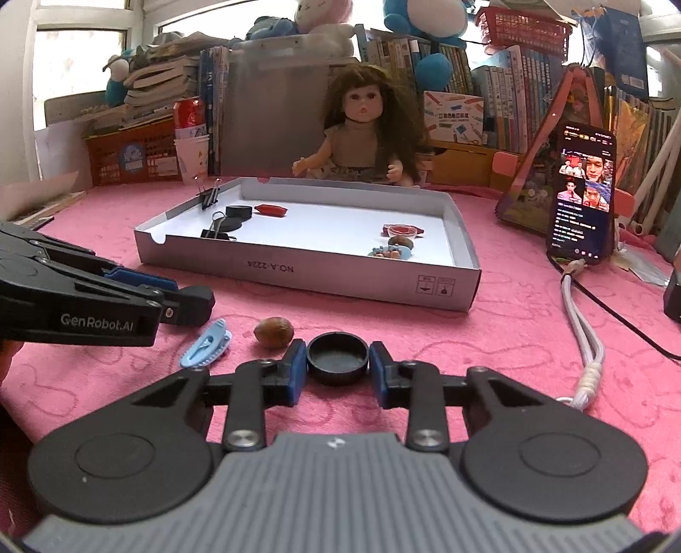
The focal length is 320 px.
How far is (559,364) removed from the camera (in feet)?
0.540

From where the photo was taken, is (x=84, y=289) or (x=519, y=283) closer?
(x=84, y=289)

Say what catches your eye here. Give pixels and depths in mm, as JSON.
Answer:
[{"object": "white box", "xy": [362, 280], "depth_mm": 223}]

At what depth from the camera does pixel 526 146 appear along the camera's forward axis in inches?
20.53

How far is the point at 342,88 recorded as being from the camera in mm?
452

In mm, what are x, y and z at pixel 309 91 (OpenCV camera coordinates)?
(-55, -355, 554)

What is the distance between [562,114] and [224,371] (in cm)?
45.1

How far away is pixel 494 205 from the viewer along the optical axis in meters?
0.487

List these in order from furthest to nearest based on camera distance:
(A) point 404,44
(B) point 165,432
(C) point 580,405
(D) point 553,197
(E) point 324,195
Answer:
(A) point 404,44, (E) point 324,195, (D) point 553,197, (C) point 580,405, (B) point 165,432

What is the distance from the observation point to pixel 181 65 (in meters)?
0.518

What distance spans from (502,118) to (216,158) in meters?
0.590

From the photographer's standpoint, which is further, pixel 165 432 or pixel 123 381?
pixel 123 381

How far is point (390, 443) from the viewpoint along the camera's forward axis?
0.182 feet

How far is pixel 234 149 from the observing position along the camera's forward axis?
0.612m

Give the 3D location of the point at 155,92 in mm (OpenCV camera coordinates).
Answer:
(-413, -406, 546)

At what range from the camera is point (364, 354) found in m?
0.154

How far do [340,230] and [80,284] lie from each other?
28.1cm

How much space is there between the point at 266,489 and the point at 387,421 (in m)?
0.109
